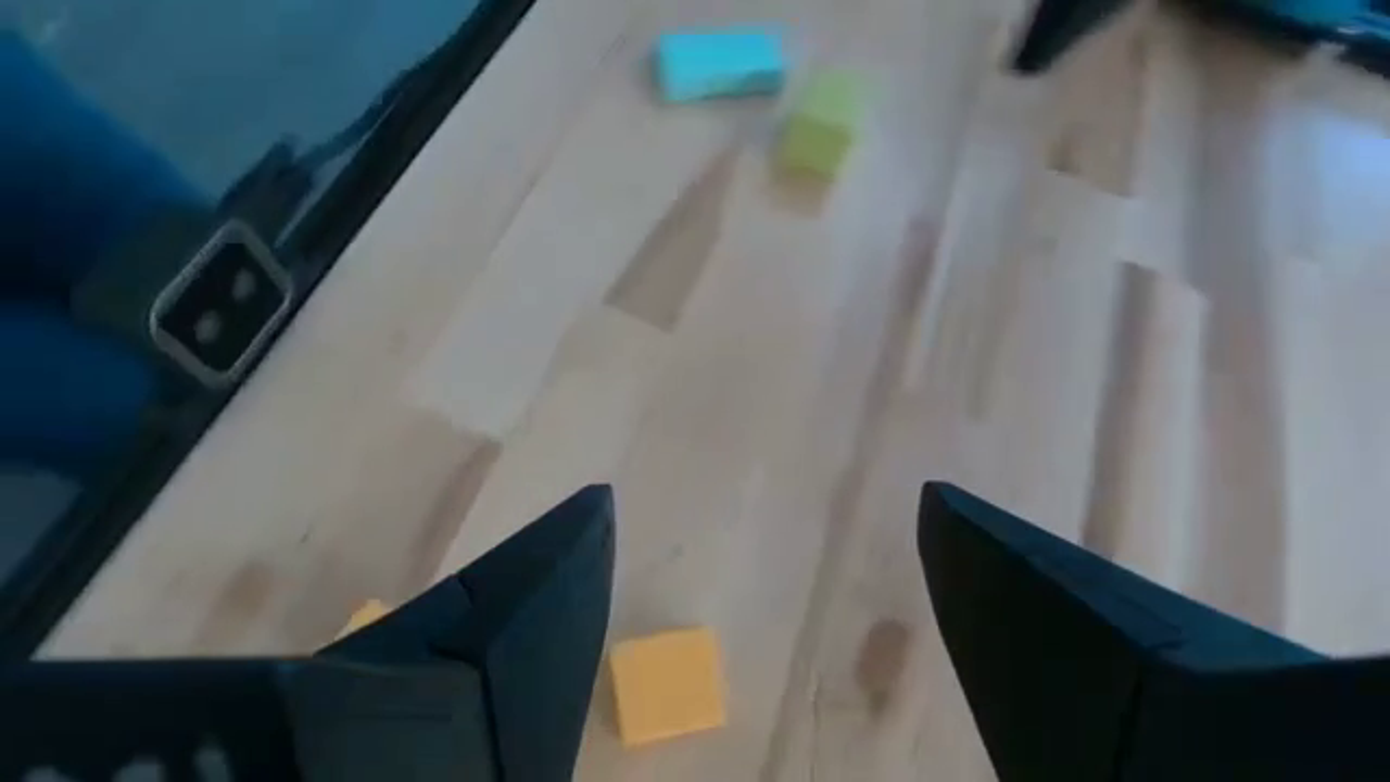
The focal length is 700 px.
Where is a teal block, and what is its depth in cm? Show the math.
Position in the image: (717, 64)
Opposite edges: (656, 69), (781, 56)
Size in pixels = sqrt((781 - 656)**2 + (69 - 56)**2) = 126 px
Physical size ~ 6.1 cm
Distance = focal length * physical size / size in pixels = 700 * 6.1 / 126 = 33.9 cm
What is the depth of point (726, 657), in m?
0.240
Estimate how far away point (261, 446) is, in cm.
24.3
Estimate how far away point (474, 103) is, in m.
0.315
